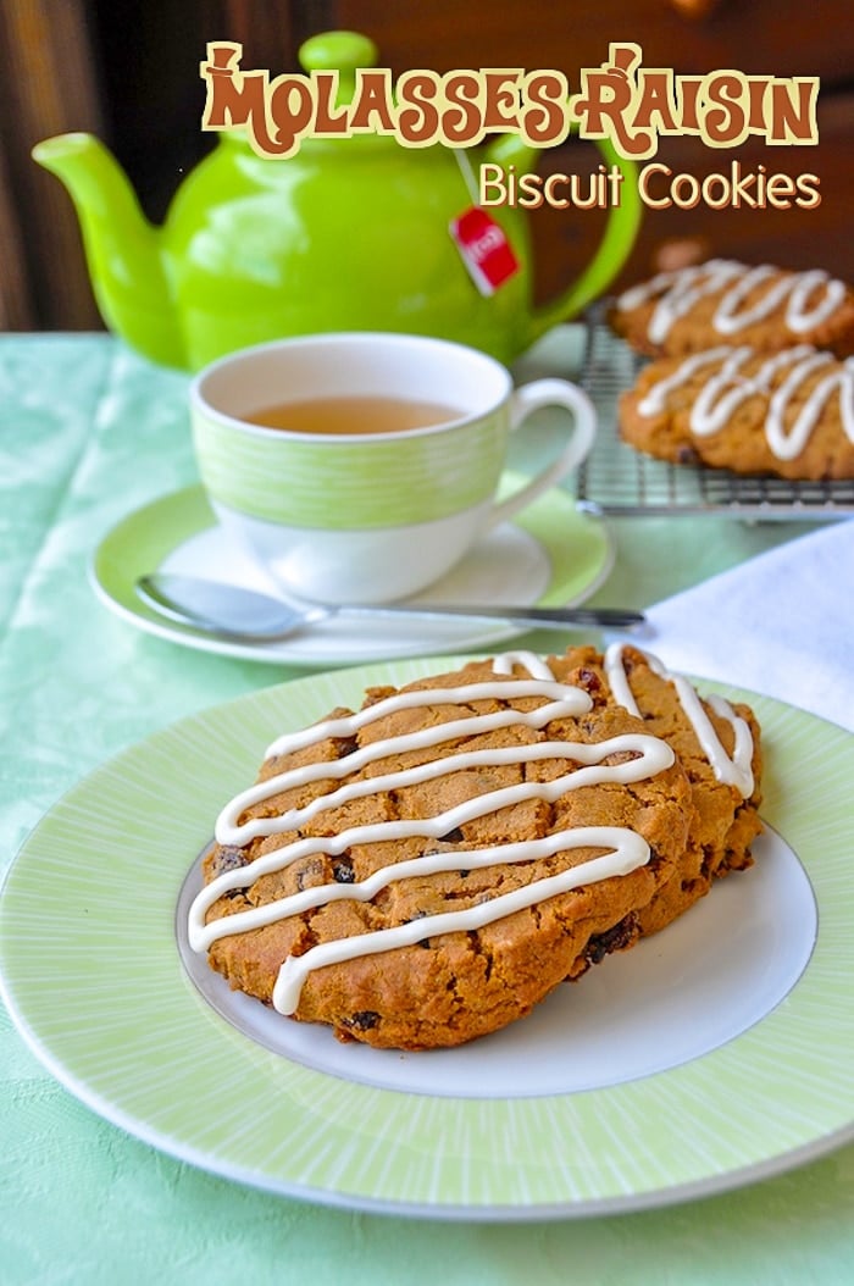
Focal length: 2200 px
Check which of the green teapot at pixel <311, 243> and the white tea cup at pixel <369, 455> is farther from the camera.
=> Probably the green teapot.
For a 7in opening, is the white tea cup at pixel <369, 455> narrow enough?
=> yep
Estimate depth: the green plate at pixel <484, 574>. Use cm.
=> About 68.5cm from the camera.
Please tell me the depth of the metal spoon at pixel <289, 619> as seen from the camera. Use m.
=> The depth is 0.646m.
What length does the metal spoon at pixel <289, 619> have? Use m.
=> 0.148m end to end.
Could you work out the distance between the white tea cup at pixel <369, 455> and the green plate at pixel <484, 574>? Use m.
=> That's roughly 0.067m.
